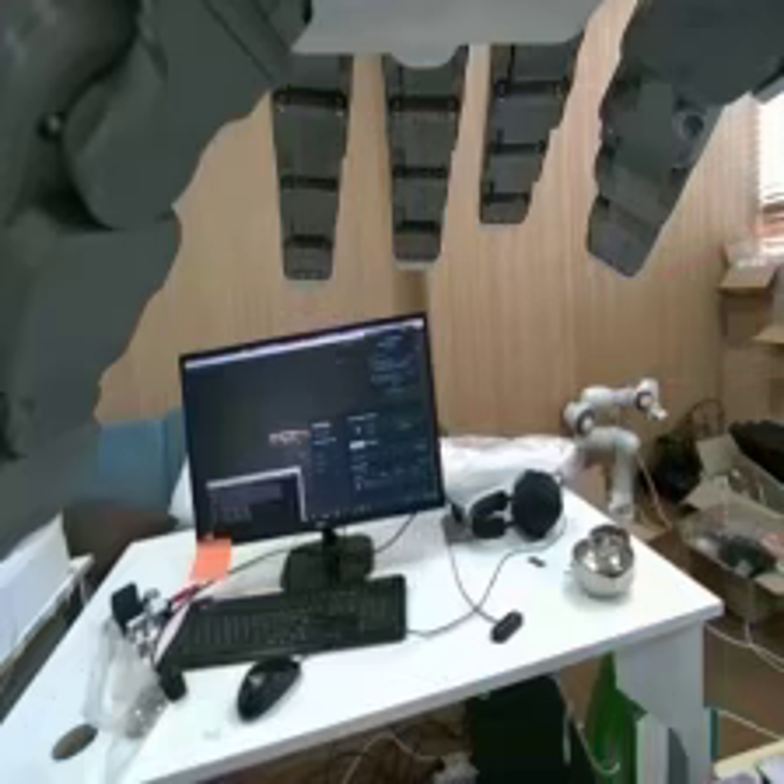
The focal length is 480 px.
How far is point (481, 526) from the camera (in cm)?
107.1
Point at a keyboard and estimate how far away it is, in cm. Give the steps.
Pixel: (215, 631)
Endpoints: (177, 636), (403, 610)
Size in the image = √((403 − 177)² + (636 − 610)²) = 227 px
Real size ≈ 41.6 cm
Distance from the camera = focal length × real size / size in the image = 480 × 41.6 / 227 = 88.0 cm
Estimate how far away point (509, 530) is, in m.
1.091
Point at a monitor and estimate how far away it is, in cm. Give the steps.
Pixel: (323, 432)
Endpoints: (189, 462), (436, 434)
Size in the image = √((436 − 189)² + (462 − 434)²) = 249 px
Real size ≈ 52.7 cm
Distance from the camera = focal length × real size / size in the image = 480 × 52.7 / 249 = 101.6 cm
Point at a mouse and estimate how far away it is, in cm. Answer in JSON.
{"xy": [264, 684], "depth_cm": 71.2}
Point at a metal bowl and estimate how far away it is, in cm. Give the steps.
Pixel: (603, 565)
Endpoints: (603, 526), (603, 596)
Size in the image = 596 − 526 = 70 px
Real size ≈ 12.1 cm
Distance from the camera = focal length × real size / size in the image = 480 × 12.1 / 70 = 83.0 cm
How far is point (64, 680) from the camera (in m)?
0.834
